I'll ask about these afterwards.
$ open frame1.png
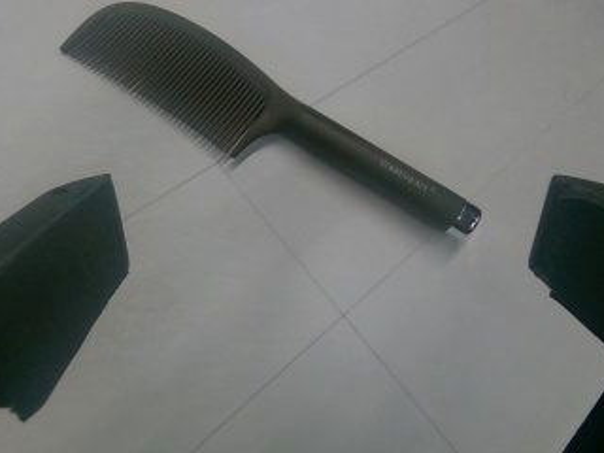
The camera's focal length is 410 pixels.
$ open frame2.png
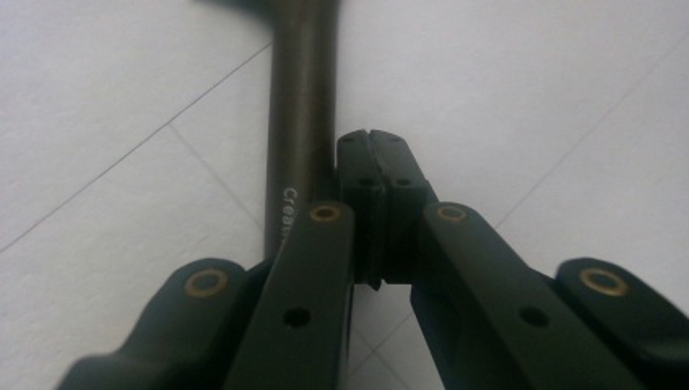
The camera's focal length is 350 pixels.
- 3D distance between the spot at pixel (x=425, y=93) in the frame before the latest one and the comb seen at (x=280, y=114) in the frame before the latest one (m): 0.091
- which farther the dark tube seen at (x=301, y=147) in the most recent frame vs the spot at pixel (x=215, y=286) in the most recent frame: dark tube seen at (x=301, y=147) in the most recent frame
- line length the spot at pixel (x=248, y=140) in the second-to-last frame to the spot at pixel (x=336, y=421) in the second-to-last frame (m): 0.130
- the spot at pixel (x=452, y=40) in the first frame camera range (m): 0.252
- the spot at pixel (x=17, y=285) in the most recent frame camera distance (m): 0.094
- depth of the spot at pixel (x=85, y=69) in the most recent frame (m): 0.100
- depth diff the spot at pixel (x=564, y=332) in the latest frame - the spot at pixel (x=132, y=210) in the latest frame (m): -0.051
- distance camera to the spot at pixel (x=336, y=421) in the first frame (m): 0.164
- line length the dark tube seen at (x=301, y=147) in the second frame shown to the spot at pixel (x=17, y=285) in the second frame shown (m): 0.085
